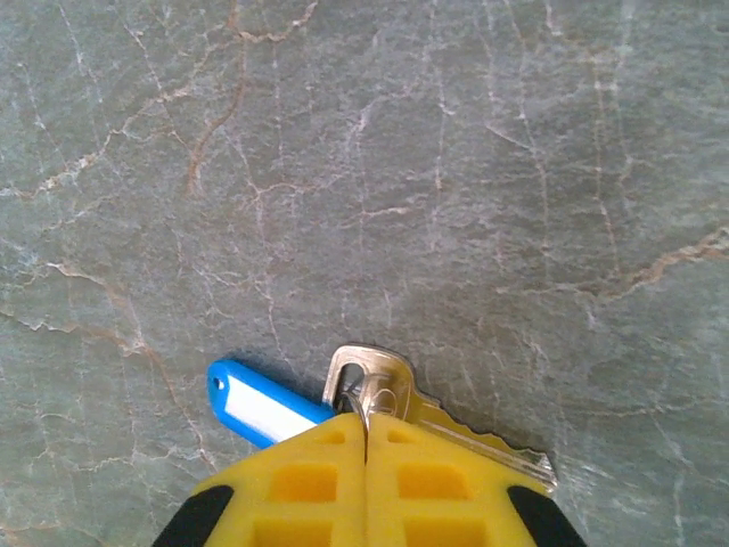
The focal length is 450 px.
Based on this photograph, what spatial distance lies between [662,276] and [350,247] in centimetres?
6.0

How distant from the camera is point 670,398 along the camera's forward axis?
8.1cm

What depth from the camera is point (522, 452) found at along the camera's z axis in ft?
0.304

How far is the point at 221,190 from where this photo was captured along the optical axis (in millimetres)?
108

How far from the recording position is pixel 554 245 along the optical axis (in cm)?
8.3

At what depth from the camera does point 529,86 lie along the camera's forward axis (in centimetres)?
7.9

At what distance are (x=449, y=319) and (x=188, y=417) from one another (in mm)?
83

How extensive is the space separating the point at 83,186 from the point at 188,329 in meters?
0.051

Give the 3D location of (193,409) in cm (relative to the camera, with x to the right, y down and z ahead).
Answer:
(-5.0, 4.0, 12.6)

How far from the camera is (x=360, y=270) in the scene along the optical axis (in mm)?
98

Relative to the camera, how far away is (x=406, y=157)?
90 mm

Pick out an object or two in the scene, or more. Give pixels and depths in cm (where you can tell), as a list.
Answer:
- keyring (256, 403)
- key (456, 427): 9.7 cm

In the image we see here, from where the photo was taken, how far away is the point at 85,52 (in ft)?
0.377

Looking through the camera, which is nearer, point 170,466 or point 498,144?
point 498,144

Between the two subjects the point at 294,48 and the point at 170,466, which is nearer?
the point at 294,48

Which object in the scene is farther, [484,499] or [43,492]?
[43,492]

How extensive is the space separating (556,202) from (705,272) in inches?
1.06

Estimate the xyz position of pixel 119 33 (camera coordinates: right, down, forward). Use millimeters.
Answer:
(-62, -59, 110)
